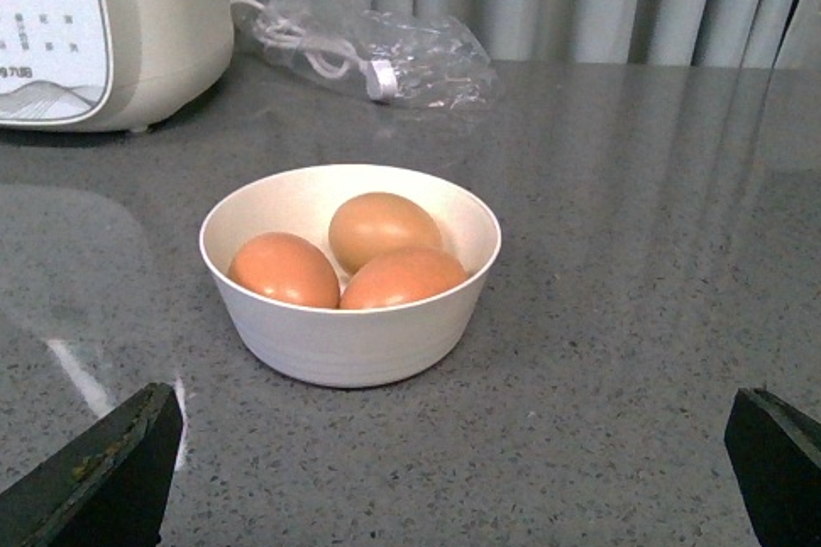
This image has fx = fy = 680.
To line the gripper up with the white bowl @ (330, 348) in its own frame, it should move 28 millimeters left and 75 millimeters down.
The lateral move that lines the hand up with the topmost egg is 15 millimeters left.
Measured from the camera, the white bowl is 233 millimeters away.
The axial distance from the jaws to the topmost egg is 180 millimeters.
